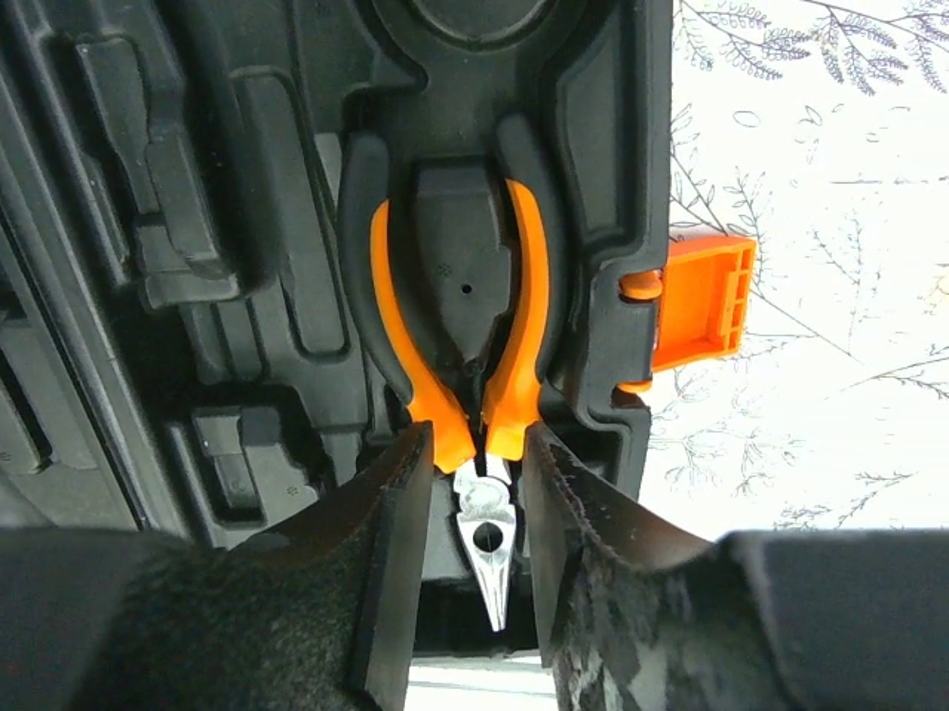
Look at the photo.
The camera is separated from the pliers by 161 mm.
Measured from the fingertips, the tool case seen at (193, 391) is 93 mm away.
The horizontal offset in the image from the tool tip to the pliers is 10 mm right.
